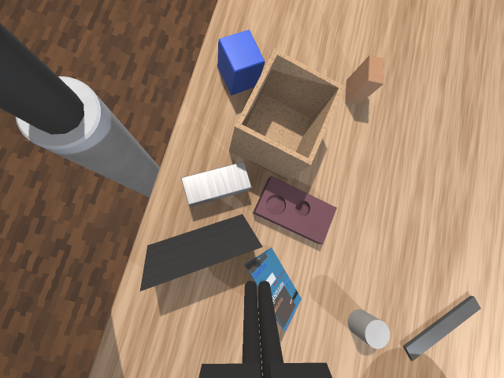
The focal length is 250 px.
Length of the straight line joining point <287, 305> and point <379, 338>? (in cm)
11 cm

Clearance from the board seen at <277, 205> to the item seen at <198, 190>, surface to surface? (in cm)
2 cm

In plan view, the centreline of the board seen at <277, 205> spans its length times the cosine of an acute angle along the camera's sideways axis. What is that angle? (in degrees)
24°

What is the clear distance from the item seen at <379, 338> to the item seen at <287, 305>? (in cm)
7 cm

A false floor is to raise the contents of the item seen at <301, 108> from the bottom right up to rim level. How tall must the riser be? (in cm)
8 cm

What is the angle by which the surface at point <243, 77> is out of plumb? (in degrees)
0°

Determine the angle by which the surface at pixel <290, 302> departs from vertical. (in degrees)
43°

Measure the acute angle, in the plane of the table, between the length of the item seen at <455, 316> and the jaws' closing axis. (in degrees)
27°

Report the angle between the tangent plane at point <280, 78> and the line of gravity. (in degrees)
0°

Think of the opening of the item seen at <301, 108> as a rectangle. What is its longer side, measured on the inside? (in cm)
9 cm

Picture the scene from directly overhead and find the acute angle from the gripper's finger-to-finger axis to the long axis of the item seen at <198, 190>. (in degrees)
17°

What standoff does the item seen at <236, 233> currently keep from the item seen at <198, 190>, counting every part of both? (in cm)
3 cm

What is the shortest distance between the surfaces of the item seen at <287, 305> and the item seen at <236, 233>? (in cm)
2 cm

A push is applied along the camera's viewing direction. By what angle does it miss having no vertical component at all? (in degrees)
78°

